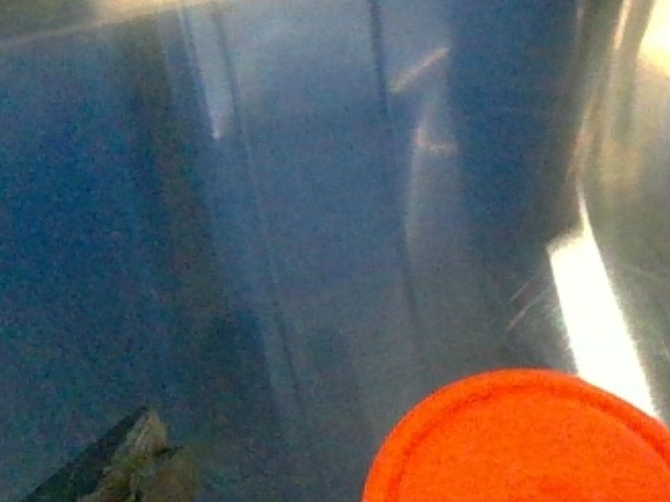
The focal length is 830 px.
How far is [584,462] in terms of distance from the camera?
0.103 m

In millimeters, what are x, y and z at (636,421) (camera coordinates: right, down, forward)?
(40, 23, 107)

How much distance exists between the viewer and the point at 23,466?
0.657 feet

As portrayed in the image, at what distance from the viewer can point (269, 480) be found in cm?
19.8

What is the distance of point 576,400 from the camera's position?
0.109m

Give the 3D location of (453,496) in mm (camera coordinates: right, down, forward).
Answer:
(15, 30, 100)

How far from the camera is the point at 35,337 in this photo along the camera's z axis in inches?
8.97

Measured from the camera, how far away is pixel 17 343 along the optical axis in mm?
226

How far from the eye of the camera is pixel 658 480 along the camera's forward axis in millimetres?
101

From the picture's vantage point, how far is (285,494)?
19.5 cm

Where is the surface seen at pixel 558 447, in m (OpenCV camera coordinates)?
(0.029, 0.026, 0.104)

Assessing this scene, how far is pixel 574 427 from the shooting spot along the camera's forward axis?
0.106 meters
